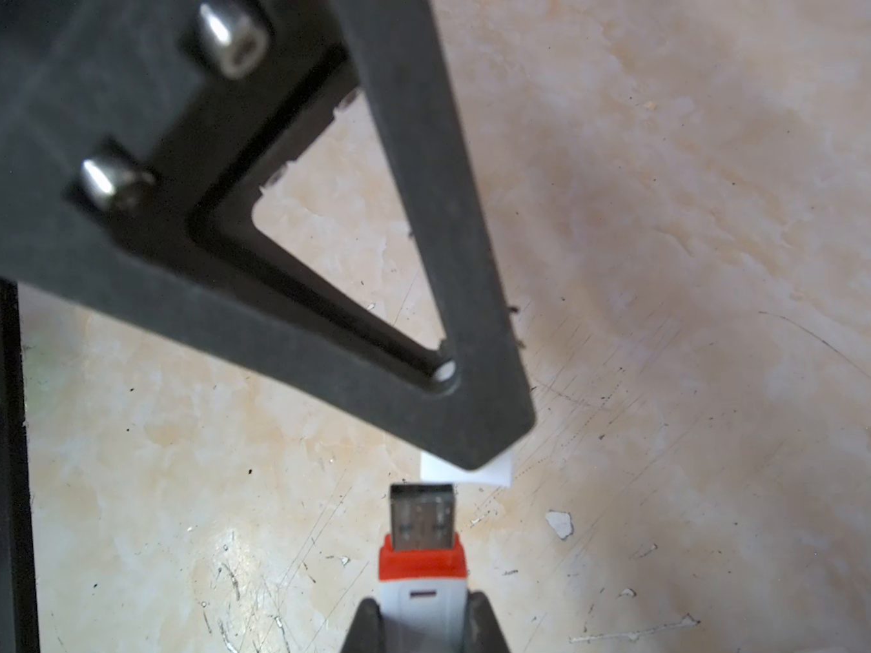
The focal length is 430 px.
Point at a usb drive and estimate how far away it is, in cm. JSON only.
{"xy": [421, 595], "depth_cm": 8.9}
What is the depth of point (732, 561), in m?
0.20
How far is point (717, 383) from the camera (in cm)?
23.0
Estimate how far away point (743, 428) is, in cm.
22.1
